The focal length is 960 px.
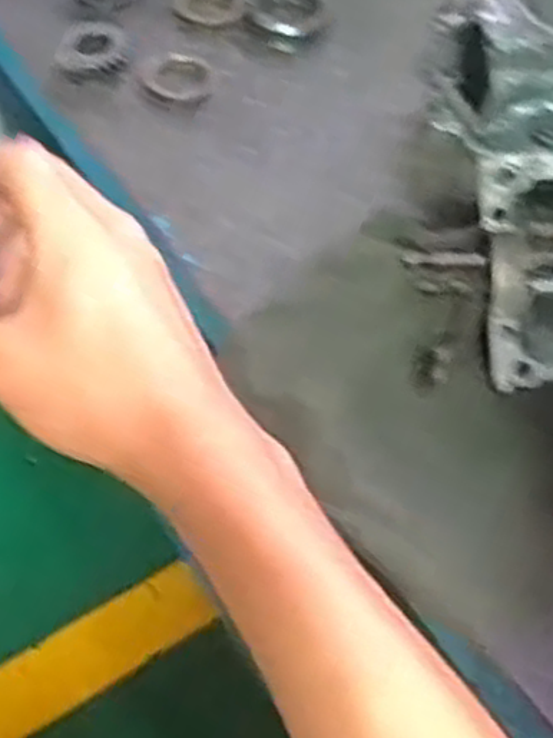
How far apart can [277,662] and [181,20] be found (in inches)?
24.89

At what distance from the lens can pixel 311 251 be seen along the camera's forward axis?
0.65 m

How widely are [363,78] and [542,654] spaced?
46.7 centimetres

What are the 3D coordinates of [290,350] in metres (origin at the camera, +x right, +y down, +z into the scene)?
(0.008, -0.012, 0.594)

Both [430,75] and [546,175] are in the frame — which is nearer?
[546,175]

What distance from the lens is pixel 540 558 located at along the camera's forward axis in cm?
54.3

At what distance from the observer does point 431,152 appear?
0.72m

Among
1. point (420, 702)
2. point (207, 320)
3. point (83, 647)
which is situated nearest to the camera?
point (420, 702)

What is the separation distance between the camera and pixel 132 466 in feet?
1.07

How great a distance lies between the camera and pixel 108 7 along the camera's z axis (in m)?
0.79

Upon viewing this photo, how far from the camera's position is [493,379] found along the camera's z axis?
0.58 m

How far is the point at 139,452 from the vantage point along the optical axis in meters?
0.33

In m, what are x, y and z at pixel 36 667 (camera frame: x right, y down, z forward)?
(-0.285, 0.352, 1.162)

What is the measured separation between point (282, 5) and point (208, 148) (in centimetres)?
17.3

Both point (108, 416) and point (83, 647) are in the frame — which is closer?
point (108, 416)

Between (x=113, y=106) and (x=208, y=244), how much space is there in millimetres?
169

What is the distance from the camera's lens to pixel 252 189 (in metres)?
0.69

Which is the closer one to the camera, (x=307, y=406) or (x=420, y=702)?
(x=420, y=702)

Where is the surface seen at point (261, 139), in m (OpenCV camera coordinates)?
(-0.011, -0.175, 0.726)

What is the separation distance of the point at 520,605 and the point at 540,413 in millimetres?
117

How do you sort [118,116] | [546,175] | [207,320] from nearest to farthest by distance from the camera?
[546,175] < [207,320] < [118,116]

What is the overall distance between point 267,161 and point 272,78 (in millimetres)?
101

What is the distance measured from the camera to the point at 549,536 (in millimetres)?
549
